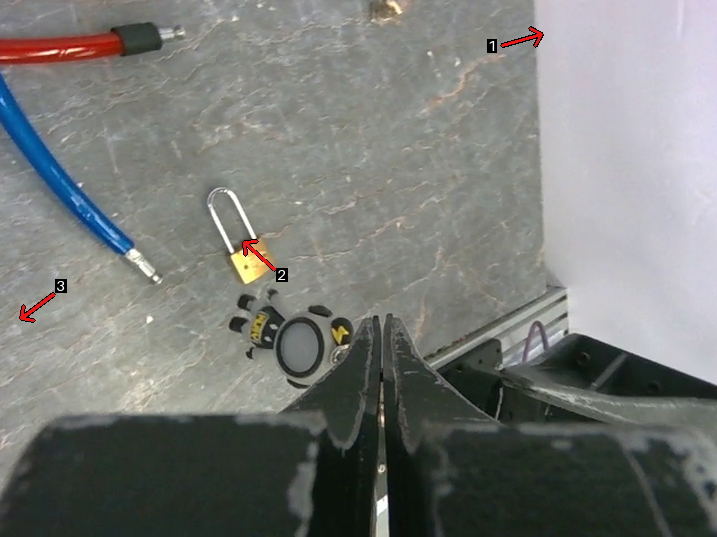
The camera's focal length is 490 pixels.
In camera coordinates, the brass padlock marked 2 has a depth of 0.38 metres.
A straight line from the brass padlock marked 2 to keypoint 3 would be 0.15 metres long.
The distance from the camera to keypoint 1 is 0.65 metres.
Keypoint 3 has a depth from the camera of 0.29 metres.
